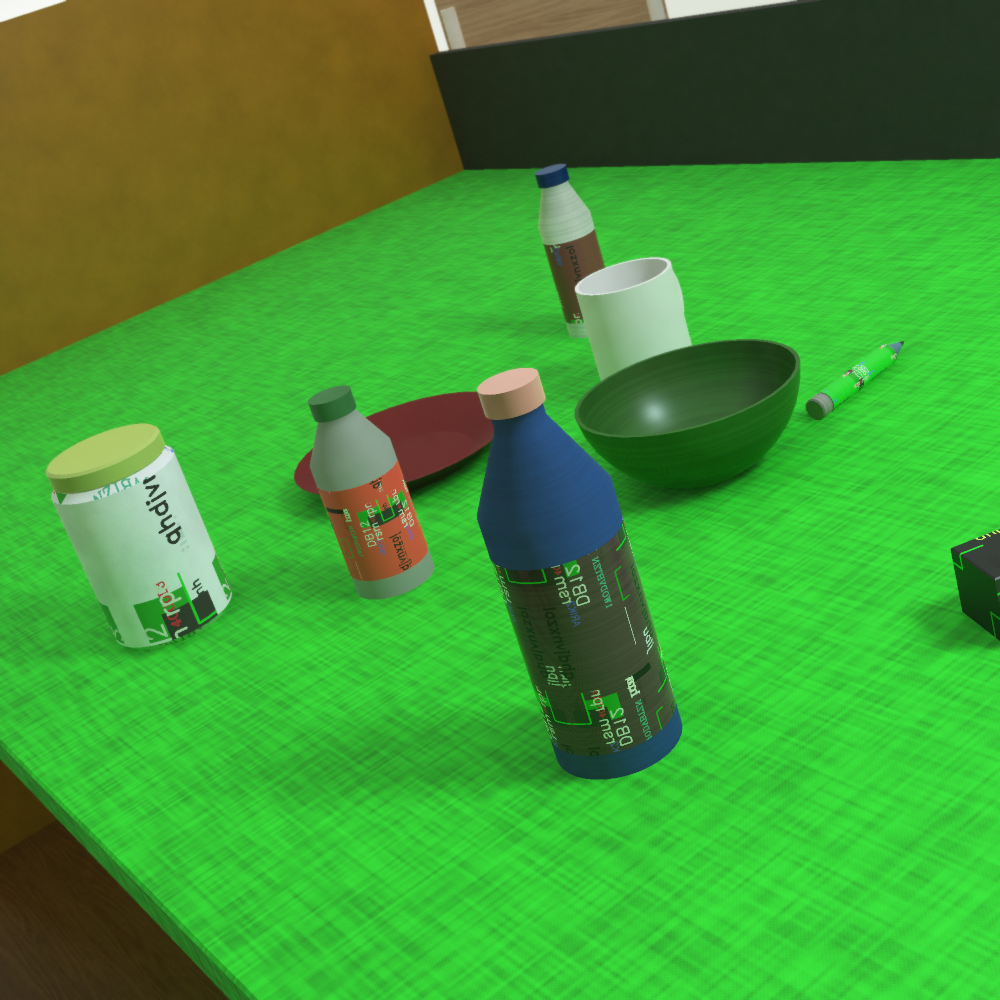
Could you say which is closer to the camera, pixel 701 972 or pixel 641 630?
pixel 701 972

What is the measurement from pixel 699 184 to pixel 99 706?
1.101 metres

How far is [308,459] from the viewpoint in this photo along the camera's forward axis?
124.7 cm

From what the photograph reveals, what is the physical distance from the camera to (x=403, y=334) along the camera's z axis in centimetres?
158.7

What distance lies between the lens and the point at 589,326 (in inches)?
47.04

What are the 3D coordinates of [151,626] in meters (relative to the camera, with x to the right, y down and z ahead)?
(-0.244, 0.089, 1.028)

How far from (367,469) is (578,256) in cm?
46.8

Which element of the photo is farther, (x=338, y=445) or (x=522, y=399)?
(x=338, y=445)

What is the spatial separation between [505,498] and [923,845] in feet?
0.792

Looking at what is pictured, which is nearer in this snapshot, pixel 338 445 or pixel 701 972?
pixel 701 972

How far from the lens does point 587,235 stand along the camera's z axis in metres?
1.359

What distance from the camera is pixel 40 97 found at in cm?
194.9

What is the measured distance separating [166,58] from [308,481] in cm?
106.9

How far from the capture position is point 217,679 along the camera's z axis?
0.971 m

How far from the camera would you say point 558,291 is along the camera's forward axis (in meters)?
1.390

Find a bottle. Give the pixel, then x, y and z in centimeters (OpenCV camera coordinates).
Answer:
(366, 499), at (-8.9, 0.0, 97.8)

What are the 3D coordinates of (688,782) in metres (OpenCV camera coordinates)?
(0.092, 0.139, 0.720)

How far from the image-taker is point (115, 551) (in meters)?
1.005
